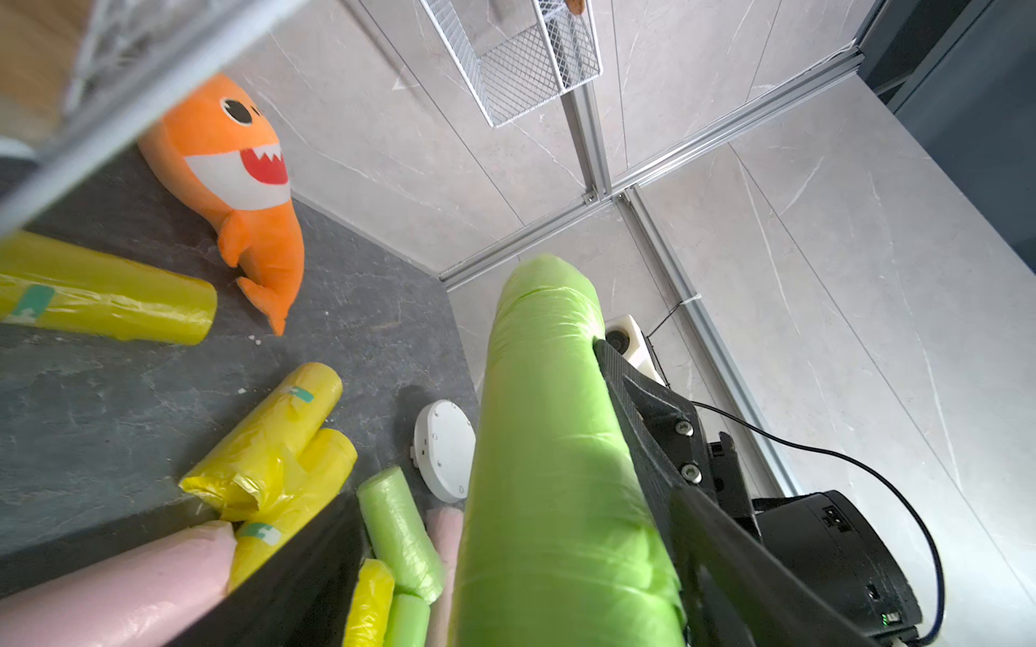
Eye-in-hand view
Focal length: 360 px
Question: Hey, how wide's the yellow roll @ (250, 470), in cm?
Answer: 6.5 cm

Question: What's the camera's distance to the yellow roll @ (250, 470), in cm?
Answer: 26.0 cm

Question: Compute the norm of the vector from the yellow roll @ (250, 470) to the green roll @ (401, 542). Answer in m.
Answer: 0.183 m

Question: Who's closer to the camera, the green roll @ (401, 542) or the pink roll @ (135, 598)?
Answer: the pink roll

